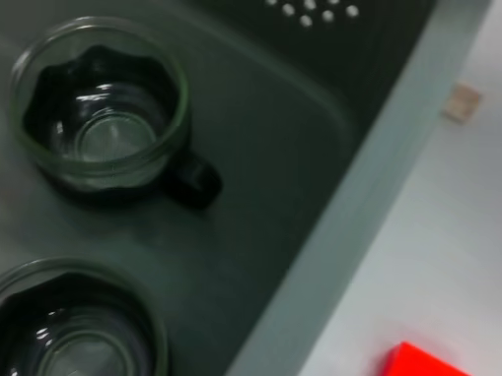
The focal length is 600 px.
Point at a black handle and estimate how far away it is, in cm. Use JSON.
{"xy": [191, 181], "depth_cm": 26.5}
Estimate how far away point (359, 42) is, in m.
0.273
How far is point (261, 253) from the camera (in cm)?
27.9
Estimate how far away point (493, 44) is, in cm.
32.6
